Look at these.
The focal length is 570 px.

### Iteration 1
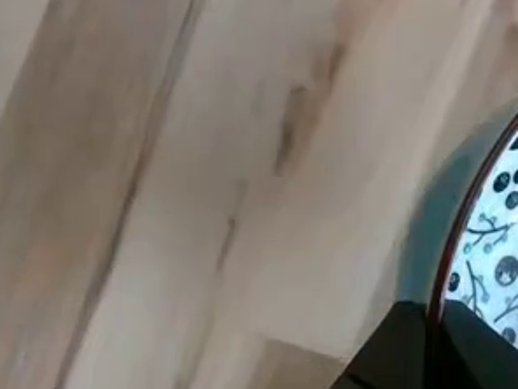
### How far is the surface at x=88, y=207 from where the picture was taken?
Roughly 191 mm.

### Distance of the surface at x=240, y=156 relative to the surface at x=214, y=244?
Straight line: 31 mm.

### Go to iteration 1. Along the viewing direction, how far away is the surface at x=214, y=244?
Looks like 198 mm.


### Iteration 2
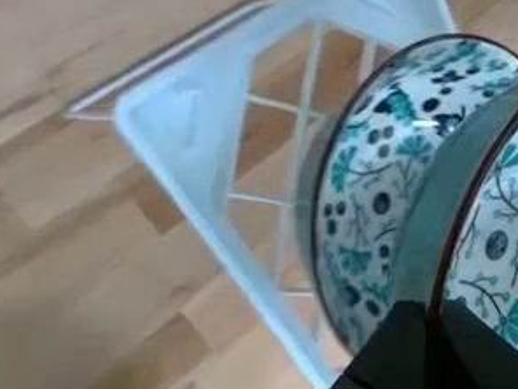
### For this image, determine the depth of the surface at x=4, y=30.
311 mm from the camera.


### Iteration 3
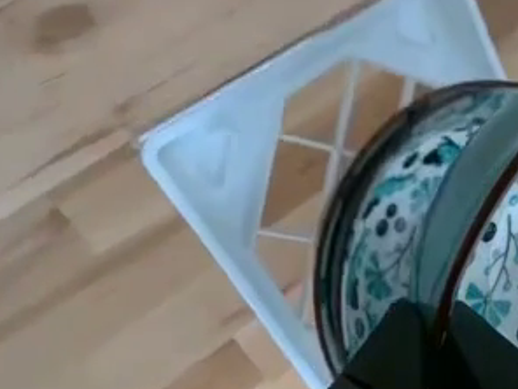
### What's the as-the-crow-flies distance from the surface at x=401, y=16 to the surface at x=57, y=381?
271 mm or so.

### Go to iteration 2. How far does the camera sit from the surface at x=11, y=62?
Roughly 314 mm.

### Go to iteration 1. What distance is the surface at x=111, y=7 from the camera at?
Maybe 188 mm.

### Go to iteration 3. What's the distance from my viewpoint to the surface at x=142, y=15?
Depth: 335 mm.

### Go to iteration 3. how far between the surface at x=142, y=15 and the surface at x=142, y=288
154 mm

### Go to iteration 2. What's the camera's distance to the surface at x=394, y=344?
The surface at x=394, y=344 sits about 80 mm away.

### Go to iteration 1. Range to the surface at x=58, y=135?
About 188 mm from the camera.

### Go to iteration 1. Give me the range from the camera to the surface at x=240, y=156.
Roughly 197 mm from the viewpoint.

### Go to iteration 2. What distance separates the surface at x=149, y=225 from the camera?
Around 351 mm.

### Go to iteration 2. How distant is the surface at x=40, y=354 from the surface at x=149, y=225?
Roughly 90 mm.

